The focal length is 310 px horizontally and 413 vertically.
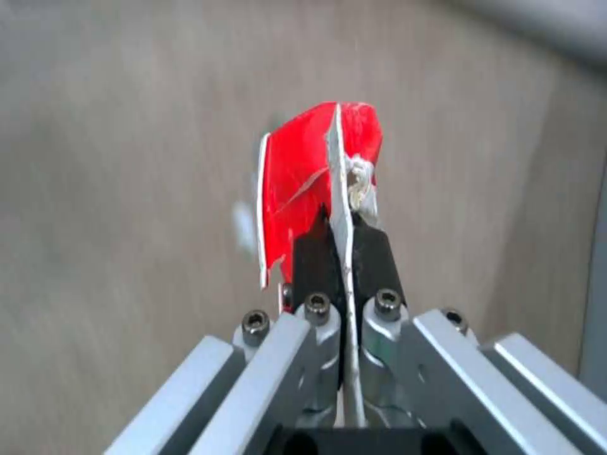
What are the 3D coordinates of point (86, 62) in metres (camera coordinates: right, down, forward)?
(-0.450, -0.257, 0.631)

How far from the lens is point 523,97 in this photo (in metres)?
0.76

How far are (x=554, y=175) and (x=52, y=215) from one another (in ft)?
2.91

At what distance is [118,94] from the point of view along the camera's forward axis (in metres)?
0.59

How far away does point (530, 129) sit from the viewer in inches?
27.27

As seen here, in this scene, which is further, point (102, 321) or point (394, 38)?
point (394, 38)

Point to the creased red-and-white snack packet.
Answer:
(304, 183)

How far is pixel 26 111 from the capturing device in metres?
0.54

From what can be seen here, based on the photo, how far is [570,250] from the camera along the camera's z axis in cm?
52.3

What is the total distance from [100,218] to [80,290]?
0.09m

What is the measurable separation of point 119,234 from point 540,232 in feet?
2.24

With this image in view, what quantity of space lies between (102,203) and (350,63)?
1.881 ft

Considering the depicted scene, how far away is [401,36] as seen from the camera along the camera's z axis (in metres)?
0.85

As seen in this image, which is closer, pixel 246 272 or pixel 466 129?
pixel 246 272

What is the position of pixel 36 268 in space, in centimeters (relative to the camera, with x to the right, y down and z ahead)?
(-35.2, 3.9, 40.1)

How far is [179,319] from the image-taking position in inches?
15.34

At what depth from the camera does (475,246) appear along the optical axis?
0.50 meters

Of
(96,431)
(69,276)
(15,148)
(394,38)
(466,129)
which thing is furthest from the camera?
(394,38)
